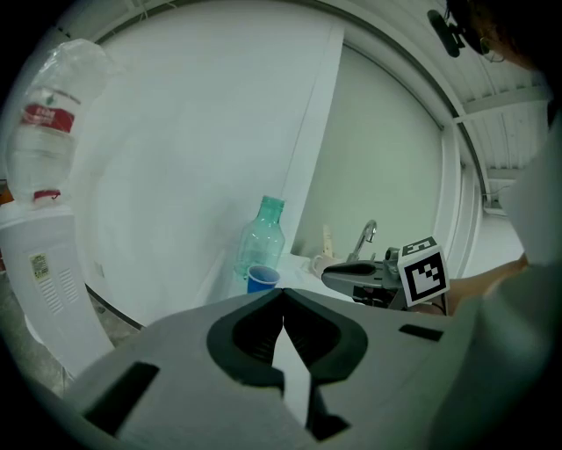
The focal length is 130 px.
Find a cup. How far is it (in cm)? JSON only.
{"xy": [264, 283], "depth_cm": 25.4}
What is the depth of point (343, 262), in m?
0.450
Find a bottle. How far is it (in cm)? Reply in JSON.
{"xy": [262, 241], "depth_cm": 34.1}
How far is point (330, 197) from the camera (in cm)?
66.5
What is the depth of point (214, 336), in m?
0.045
